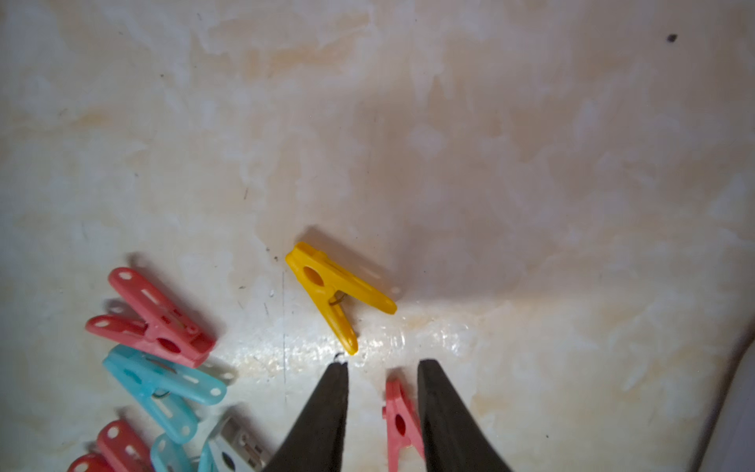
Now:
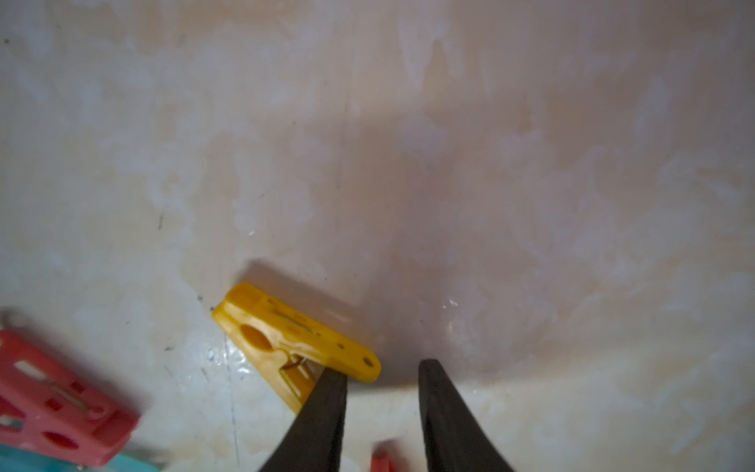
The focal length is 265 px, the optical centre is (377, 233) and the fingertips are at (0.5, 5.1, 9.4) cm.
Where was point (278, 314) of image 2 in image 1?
[327, 263]
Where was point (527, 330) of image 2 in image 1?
[503, 281]
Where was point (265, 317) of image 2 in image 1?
[319, 263]
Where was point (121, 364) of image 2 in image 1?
[207, 298]
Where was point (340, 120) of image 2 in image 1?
[370, 128]
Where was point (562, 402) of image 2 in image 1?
[534, 341]
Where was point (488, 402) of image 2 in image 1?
[475, 339]
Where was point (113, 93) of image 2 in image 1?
[224, 108]
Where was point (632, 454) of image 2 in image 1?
[592, 389]
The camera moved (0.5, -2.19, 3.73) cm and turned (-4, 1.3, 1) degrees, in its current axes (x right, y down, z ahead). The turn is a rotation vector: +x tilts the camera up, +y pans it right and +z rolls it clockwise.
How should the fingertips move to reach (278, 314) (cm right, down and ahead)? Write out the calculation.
Match in image 1: (327, 263)
Lens distortion: small
Corrected for the turn = (327, 263) rotated by (4, -1.3, -1) degrees = (321, 245)
Shift in y = 245 - 314 = -69 px
Pixels from centre = 245 - 233 = 12 px
Depth = (focal length * move down - pixels from centre * move ahead) / shift = (265 * (-2.19) - 12 * 3.73) / (-69) = (-580.35 - 44.76) / (-69) = -625.11 / (-69) = 9.1 cm
Right of the camera: about -3.4 cm
Down from the camera: about 2.6 cm
From the fingertips = (right, down, depth) - fingertips = (-3.4, 2.6, 9.1) - (0.5, 5.1, 9.4) = (-3.9, -2.5, -0.3) cm
Is that point where the fingertips would close? no
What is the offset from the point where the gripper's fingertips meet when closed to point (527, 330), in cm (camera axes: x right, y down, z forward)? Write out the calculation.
Match in image 1: (503, 281)
Lens distortion: small
Corrected for the turn = (503, 281) rotated by (4, -1.3, -1) degrees = (495, 260)
Shift in y = 260 - 330 = -70 px
Pixels from centre = 260 - 233 = 27 px
Depth = (focal length * move down - pixels from centre * move ahead) / shift = (265 * (-2.19) - 27 * 3.73) / (-70) = (-580.35 - 100.71) / (-70) = -681.06 / (-70) = 9.7 cm
Right of the camera: about 5.5 cm
Down from the camera: about 3.3 cm
From the fingertips = (right, down, depth) - fingertips = (5.5, 3.3, 9.7) - (0.5, 5.1, 9.4) = (5.0, -1.8, 0.3) cm
Is that point where the fingertips would close? maybe
